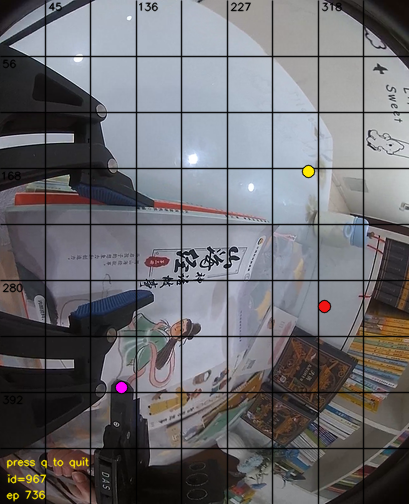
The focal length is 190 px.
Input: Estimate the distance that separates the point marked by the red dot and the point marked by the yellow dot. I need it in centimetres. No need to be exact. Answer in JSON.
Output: {"answer_cm": 35}
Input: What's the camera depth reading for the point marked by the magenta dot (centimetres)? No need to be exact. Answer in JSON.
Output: {"answer_cm": 12}
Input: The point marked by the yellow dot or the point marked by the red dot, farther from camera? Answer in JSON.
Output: {"answer": "point marked by the red dot"}
